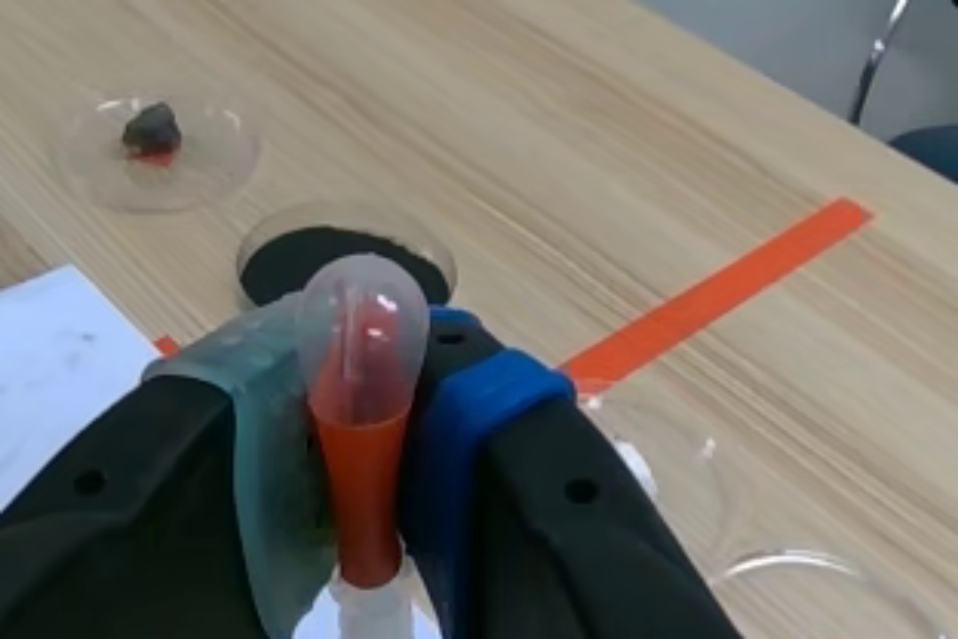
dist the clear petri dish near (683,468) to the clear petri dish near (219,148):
26.6 centimetres
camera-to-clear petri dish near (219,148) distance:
56.4 centimetres
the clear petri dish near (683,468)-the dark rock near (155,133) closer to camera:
The clear petri dish
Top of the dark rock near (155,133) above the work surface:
1.6 centimetres
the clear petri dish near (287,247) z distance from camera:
51.1 centimetres
